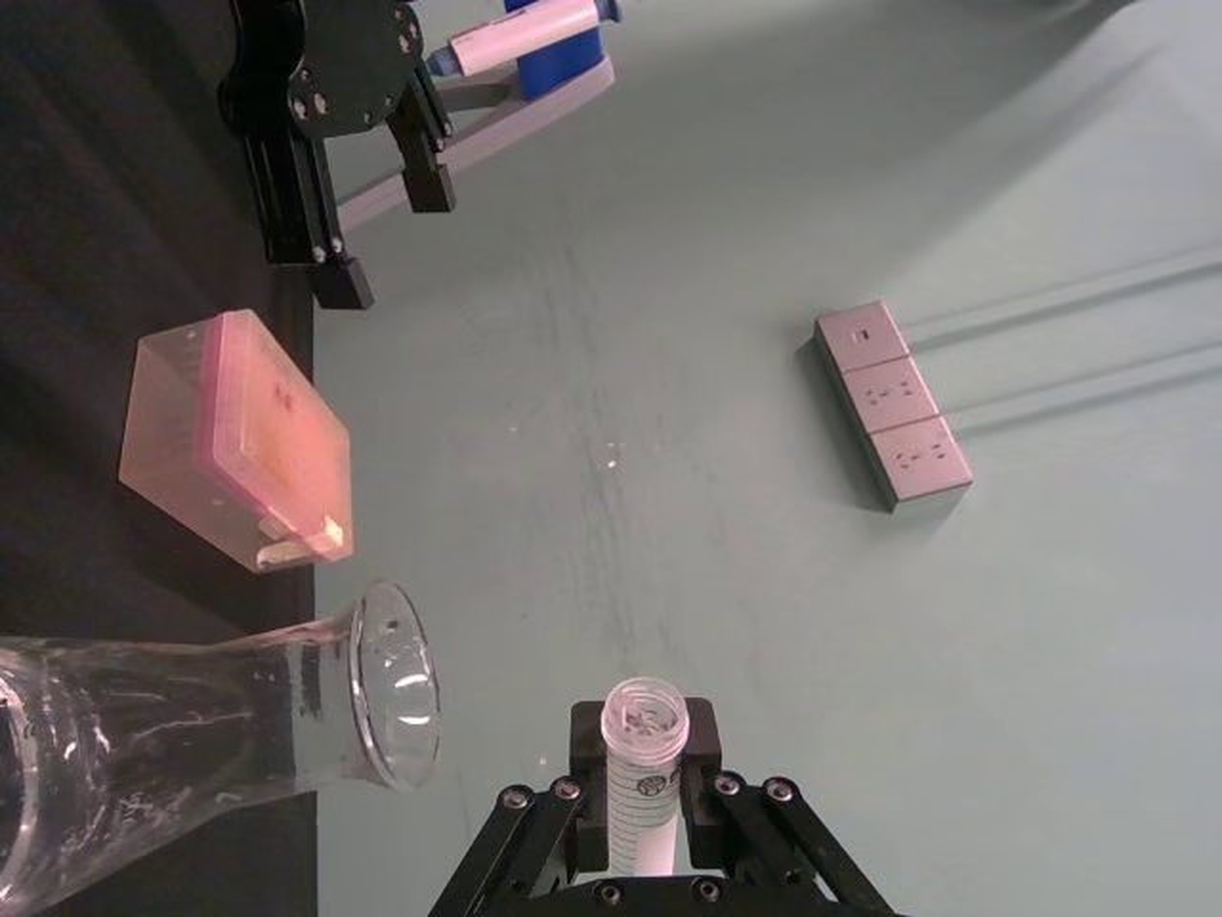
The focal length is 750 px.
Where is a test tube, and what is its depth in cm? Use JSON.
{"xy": [646, 753], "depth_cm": 14.3}
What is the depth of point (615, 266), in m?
1.01
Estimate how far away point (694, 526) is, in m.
0.83
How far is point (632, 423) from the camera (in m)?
0.90
